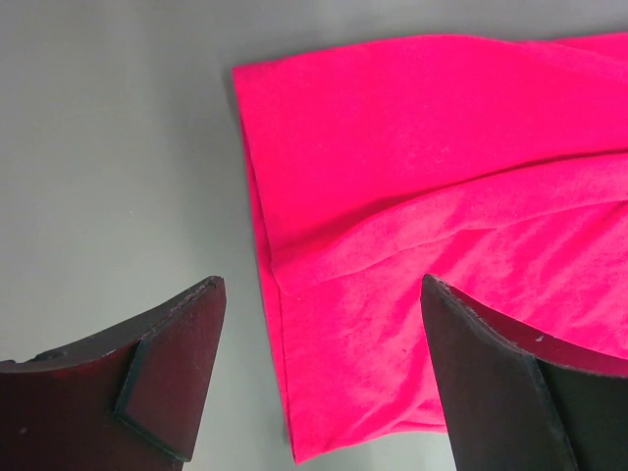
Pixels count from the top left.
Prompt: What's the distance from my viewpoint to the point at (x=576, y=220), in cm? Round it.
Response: 26 centimeters

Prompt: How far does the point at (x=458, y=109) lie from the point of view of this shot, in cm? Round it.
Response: 23 centimeters

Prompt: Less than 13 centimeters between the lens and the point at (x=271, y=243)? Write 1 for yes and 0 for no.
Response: 0

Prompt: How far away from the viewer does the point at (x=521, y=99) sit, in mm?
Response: 230 millimeters

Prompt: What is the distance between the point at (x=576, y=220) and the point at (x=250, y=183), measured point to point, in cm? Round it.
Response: 22 centimeters

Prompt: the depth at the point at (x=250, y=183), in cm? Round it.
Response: 24 centimeters

